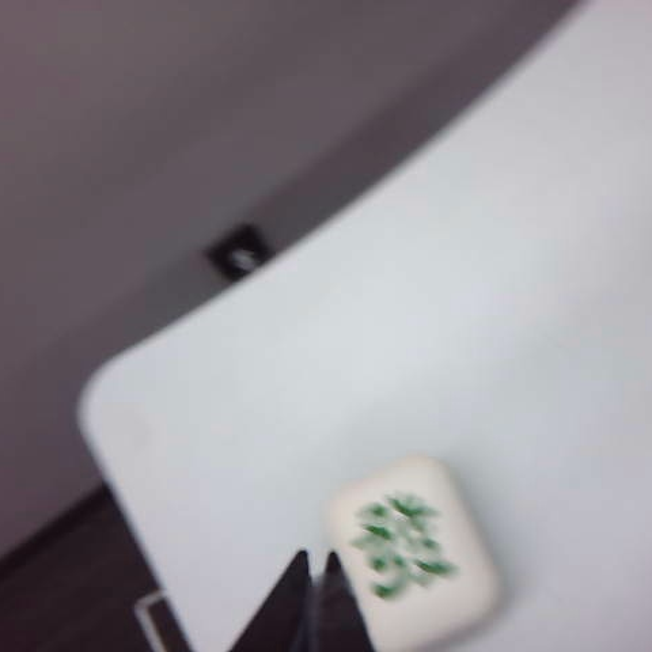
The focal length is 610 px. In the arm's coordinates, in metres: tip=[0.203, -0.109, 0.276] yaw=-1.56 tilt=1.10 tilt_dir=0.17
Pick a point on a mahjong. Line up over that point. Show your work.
Mahjong: at (410, 549)
Where the gripper would land: below the image
Offset right in the image ≈ -0.048 m
Offset up in the image ≈ 0.067 m
Image right, in the arm's axes = (cos(yaw), sin(yaw)) = (cos(-1.56), sin(-1.56)) = (0.011, -1.000)
Image up, in the arm's axes = (-sin(yaw), cos(yaw)) = (1.000, 0.011)
Move = offset right × image right + offset up × image up = -0.048 × (0.011, -1.000) + 0.067 × (1.000, 0.011) = (0.066, 0.049) m
Target = tip + move = (0.203, -0.109) + (0.066, 0.049) = (0.269, -0.060) m
Length of the move = √(0.066² + 0.049²) = 0.082 m
Lined up before the move (within 0.02 m)? 0.082 ≥ 0.02, so no
